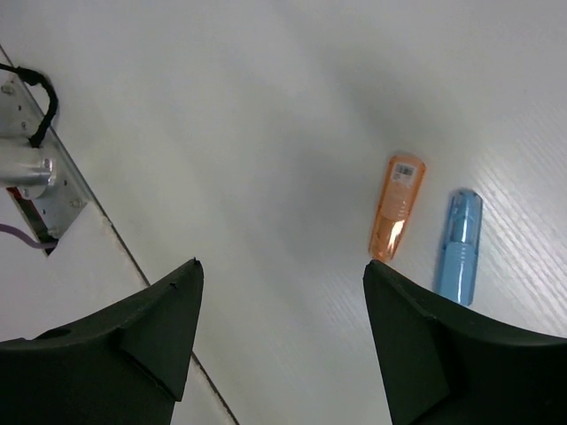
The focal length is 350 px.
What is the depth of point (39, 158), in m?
0.414
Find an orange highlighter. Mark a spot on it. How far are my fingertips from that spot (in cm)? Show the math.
Where the fingertips would meet: at (283, 267), depth ≈ 14.9 cm
Orange highlighter: at (406, 168), depth ≈ 25.8 cm
Forward = object depth - fingertip depth = 25.8 - 14.9 = 10.9 cm
Right of the fingertips ≈ 8.9 cm
Down from the fingertips ≈ -5.7 cm
Total distance = √(forward² + right² + down²) = √(10.9² + 8.9² + (-5.7)²) = 15.2 cm
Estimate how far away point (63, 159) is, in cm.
41.9
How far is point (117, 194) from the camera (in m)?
0.398
